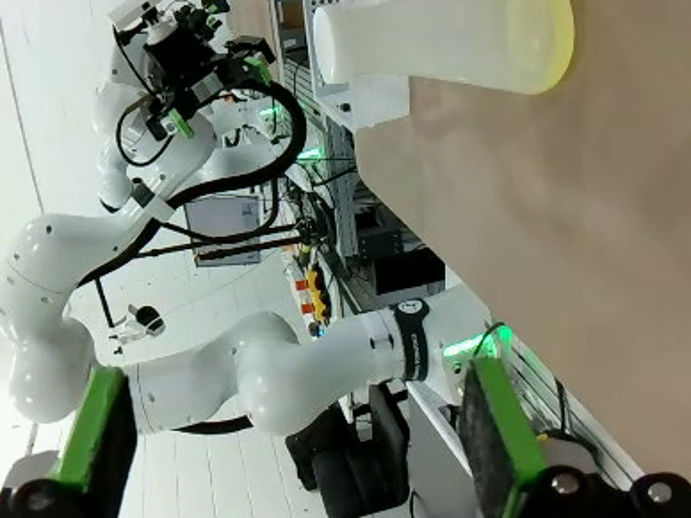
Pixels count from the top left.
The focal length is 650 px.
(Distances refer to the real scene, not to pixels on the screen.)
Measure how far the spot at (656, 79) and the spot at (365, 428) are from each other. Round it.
9 feet.
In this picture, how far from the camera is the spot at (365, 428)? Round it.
10 feet.
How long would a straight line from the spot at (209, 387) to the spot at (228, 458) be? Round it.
9 feet.
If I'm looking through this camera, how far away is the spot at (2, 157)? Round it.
13 feet.
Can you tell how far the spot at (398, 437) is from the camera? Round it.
9 feet.
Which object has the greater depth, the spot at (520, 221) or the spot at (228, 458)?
The spot at (228, 458).
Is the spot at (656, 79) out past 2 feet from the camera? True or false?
False.
